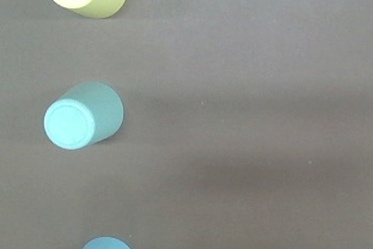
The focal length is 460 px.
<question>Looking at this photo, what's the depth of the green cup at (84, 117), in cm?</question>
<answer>It's 48.2 centimetres away.</answer>
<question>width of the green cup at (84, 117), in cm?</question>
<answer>6.5 centimetres, roughly.</answer>
